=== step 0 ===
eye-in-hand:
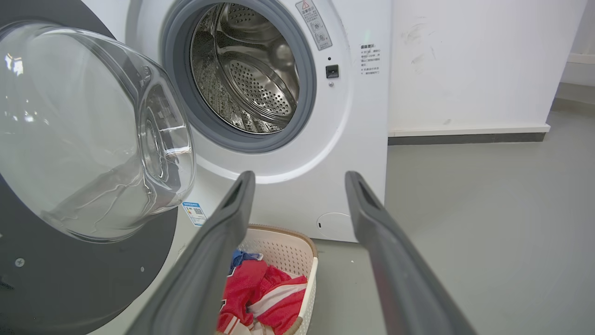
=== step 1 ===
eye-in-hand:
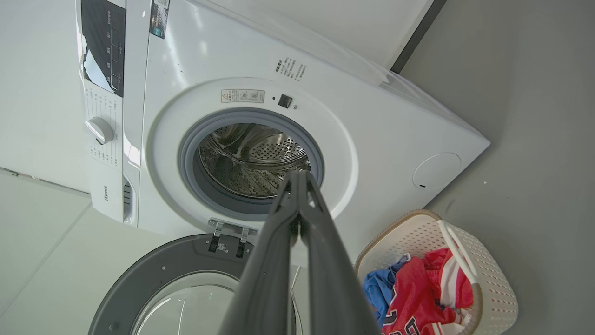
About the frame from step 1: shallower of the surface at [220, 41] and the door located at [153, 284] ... The surface at [220, 41]
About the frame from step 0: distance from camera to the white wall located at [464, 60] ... 82.4 centimeters
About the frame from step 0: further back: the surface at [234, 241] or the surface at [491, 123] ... The surface at [491, 123]
